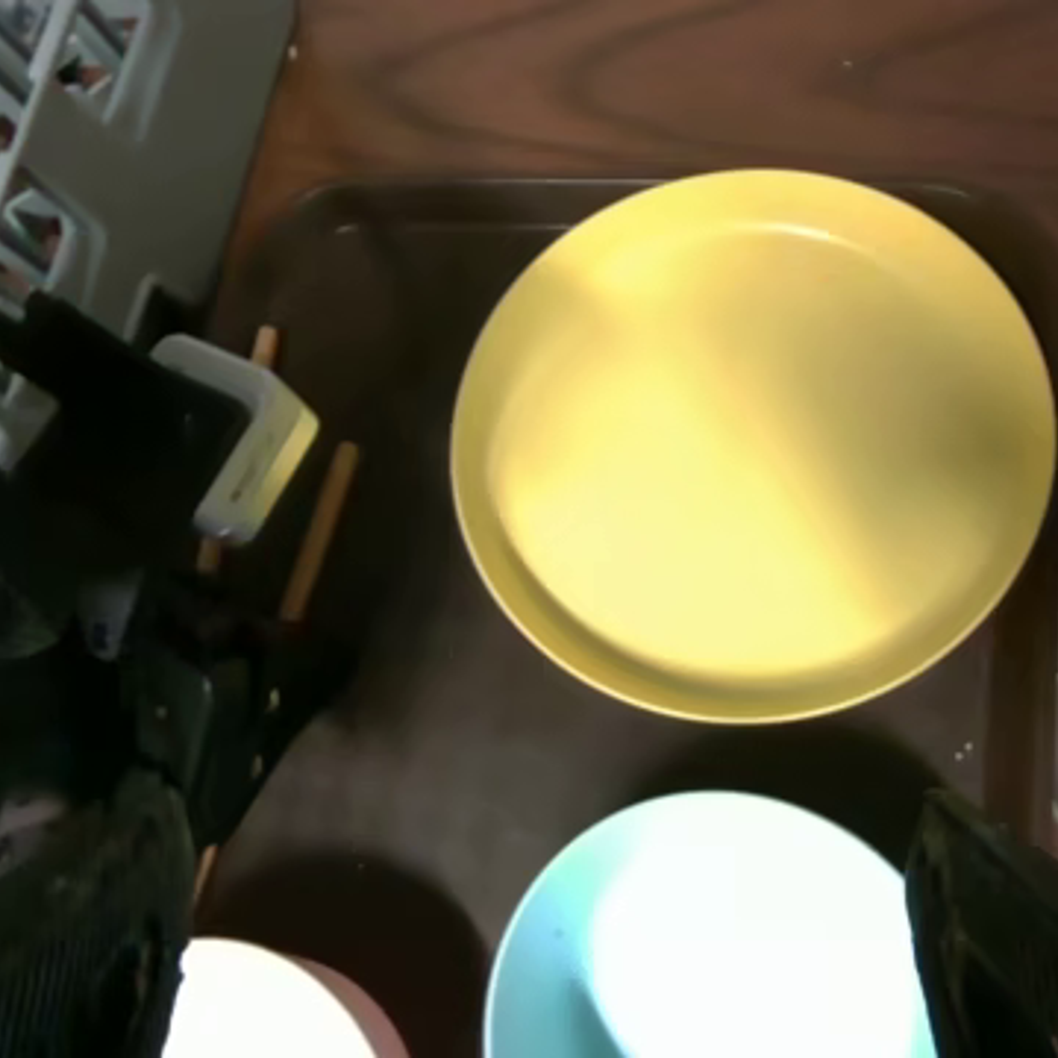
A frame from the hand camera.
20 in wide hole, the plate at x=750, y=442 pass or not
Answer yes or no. Yes
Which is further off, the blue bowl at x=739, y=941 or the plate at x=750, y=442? plate
